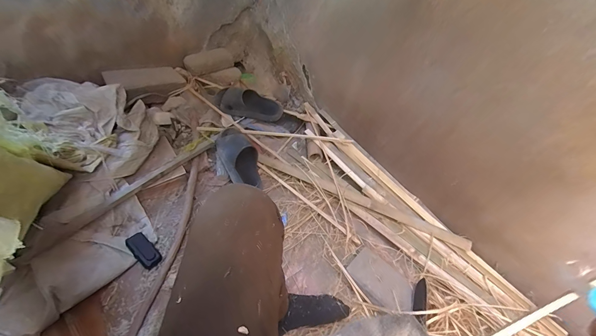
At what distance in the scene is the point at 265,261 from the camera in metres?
0.383

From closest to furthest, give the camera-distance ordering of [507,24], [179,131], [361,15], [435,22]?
[507,24] → [435,22] → [361,15] → [179,131]

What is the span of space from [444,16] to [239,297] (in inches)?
28.03

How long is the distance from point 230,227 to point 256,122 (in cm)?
81.6

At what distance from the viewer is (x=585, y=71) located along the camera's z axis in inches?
19.88

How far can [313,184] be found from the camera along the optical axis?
0.990m

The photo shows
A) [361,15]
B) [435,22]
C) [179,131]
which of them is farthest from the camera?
[179,131]

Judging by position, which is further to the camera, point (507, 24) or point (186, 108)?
point (186, 108)

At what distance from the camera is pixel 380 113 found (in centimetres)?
91.4

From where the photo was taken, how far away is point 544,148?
611 mm

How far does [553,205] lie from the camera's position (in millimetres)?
644

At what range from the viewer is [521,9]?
0.545m

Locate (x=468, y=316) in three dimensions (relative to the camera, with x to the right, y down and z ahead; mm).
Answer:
(427, 371, 724)

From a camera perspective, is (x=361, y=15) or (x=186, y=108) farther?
(x=186, y=108)

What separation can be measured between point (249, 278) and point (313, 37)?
94.2 centimetres

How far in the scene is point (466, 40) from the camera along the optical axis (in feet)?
2.115

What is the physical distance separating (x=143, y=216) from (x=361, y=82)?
0.784m

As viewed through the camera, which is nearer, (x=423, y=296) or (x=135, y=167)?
(x=423, y=296)

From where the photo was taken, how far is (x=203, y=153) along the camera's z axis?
1.016 meters

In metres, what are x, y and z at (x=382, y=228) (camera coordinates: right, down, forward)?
(0.261, 0.188, 0.893)

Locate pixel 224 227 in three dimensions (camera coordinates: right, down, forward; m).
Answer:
(-0.093, 0.075, 0.364)

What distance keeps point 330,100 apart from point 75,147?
81.2 cm

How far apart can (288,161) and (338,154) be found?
0.601ft
